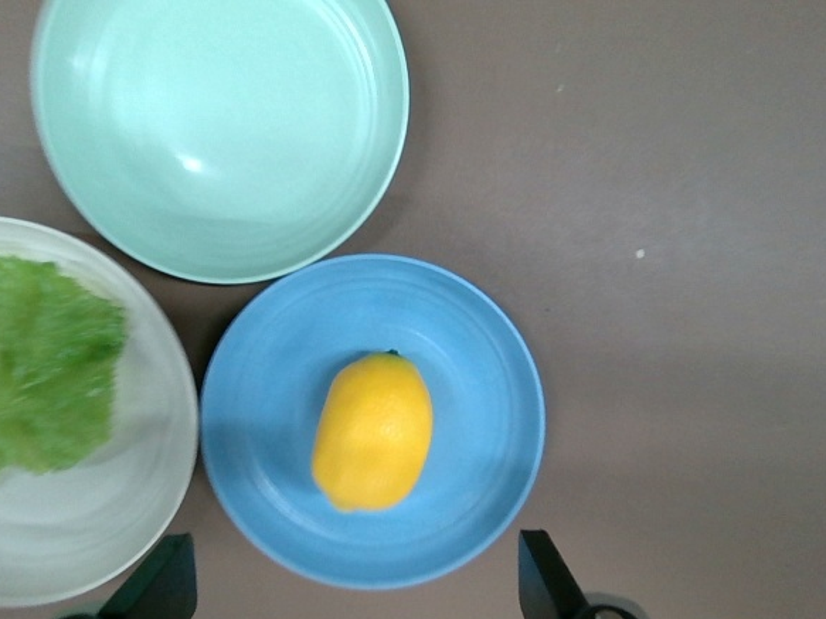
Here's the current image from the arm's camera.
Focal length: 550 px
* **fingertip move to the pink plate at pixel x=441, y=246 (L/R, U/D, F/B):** Pink plate not found
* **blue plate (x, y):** x=496, y=354
